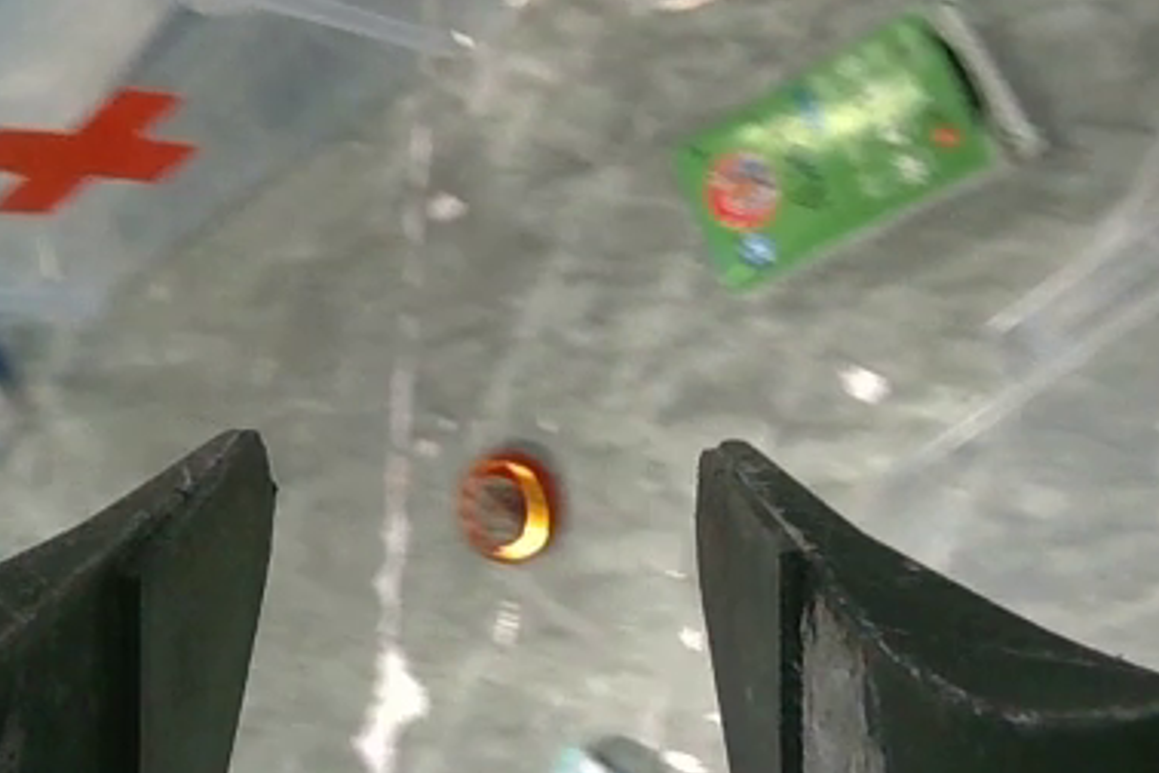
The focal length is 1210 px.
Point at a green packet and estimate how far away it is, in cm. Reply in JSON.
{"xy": [906, 118], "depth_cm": 21.9}
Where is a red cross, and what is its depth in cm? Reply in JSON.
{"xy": [53, 164], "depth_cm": 27.3}
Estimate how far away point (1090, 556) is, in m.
0.22
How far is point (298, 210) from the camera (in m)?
0.33
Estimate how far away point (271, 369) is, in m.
0.33
